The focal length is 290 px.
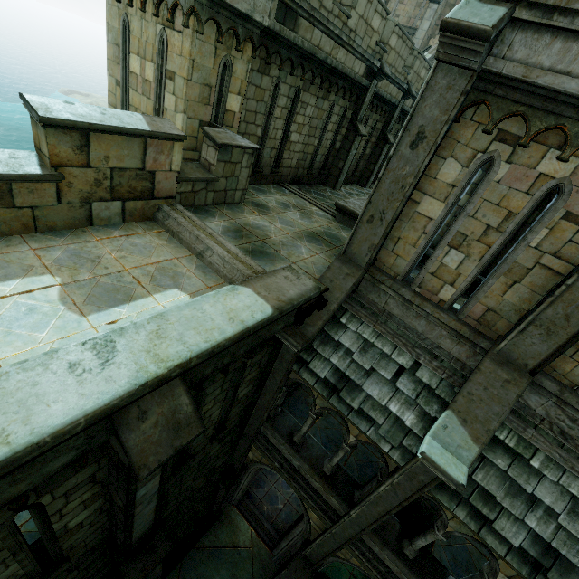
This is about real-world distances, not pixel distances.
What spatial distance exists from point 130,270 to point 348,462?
25.6 feet

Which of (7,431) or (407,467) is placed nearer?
(7,431)

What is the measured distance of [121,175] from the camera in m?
5.27

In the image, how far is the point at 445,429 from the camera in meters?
4.73

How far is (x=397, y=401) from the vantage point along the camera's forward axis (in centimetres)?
557

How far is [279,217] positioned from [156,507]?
6.84 meters

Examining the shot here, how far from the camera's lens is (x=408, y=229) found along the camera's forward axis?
17.7 ft

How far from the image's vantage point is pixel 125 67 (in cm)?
750

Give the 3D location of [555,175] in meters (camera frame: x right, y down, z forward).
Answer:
(3.71, -1.59, 4.05)

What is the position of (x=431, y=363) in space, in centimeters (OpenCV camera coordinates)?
(272, 142, 557)

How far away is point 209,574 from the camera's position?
9.33 metres

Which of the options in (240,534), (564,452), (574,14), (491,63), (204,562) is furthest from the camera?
(240,534)

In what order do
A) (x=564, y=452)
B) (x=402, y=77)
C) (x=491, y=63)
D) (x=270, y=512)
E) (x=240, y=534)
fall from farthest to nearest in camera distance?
(x=402, y=77), (x=270, y=512), (x=240, y=534), (x=564, y=452), (x=491, y=63)

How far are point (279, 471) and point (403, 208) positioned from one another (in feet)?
23.6

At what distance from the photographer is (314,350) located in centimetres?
625

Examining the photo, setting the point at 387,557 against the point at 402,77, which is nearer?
the point at 387,557

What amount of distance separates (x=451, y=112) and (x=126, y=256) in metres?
5.68

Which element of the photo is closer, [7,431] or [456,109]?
[7,431]

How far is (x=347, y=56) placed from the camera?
30.5ft

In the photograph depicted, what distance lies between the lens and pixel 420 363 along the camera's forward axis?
5.66 metres

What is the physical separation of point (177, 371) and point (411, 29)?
97.2ft

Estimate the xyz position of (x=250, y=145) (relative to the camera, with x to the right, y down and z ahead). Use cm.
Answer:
(-96, -353, 709)

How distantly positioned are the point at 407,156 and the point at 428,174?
50cm
